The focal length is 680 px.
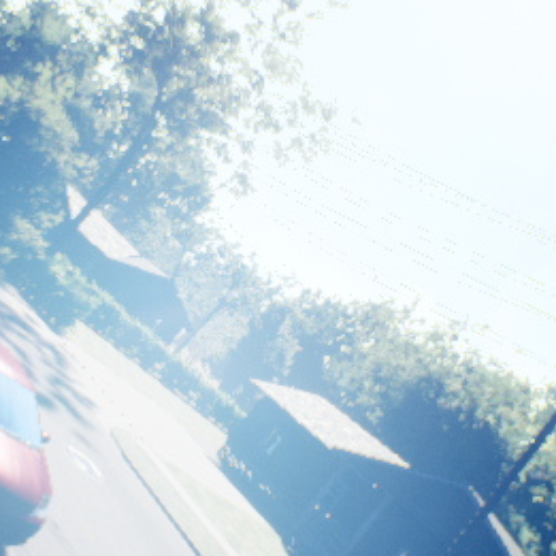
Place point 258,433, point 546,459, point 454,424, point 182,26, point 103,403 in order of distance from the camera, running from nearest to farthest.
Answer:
point 103,403 < point 182,26 < point 258,433 < point 454,424 < point 546,459

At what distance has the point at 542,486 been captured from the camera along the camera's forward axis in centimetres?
7346

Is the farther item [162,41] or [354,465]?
[162,41]

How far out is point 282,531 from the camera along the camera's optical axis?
32462mm

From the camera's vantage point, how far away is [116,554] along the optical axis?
486 inches

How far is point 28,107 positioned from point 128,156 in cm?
3236

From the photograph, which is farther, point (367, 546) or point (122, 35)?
point (122, 35)

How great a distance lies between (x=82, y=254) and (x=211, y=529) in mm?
42390

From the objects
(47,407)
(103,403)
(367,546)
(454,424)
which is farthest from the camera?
(454,424)

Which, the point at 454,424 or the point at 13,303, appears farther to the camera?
the point at 454,424

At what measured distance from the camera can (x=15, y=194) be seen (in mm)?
10822

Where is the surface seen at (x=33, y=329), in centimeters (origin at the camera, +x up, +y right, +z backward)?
(-199, -966, -2639)

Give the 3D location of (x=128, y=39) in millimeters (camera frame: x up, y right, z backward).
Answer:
(15089, -9522, -42307)

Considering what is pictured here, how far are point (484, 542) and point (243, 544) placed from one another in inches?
368

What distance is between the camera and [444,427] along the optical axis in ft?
194

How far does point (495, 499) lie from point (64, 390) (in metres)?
13.1

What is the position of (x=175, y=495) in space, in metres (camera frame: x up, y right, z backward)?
(-6.41, -3.08, -20.21)

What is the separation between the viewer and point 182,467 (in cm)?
2601

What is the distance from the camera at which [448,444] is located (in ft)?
203

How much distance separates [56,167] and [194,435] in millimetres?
29280

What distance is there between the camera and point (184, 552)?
52.8 feet

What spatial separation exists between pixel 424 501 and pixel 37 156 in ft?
72.8

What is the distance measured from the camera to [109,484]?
16.0m
